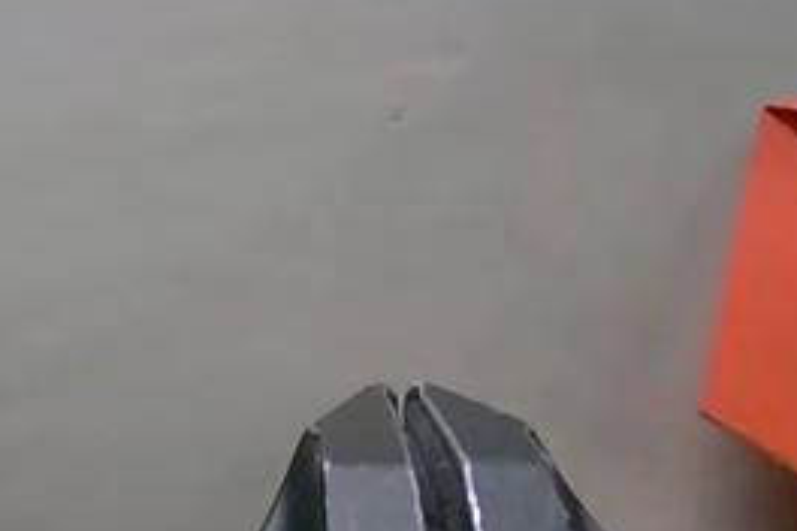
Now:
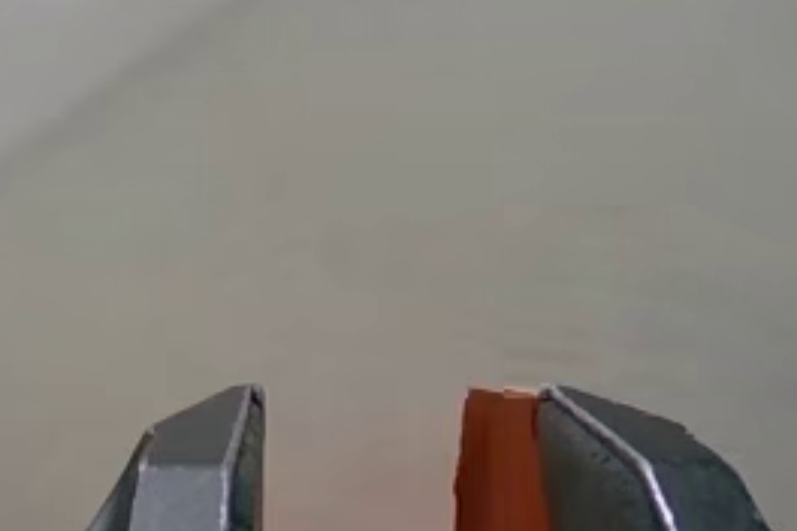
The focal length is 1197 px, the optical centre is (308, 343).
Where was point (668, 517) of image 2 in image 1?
on the gripper
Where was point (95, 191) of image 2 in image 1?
out of view
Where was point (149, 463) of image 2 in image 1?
on the gripper
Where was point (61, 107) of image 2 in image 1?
out of view
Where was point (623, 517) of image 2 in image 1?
on the gripper
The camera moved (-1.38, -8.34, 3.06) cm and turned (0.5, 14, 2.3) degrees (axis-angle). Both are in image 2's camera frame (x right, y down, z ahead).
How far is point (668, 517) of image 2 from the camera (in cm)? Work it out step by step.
Match in image 1: it moves with the camera, so can't triangulate
Estimated depth ≈ 7.5 cm
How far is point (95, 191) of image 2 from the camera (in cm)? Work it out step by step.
Match in image 1: out of view, so can't triangulate
Estimated depth ≈ 17.0 cm
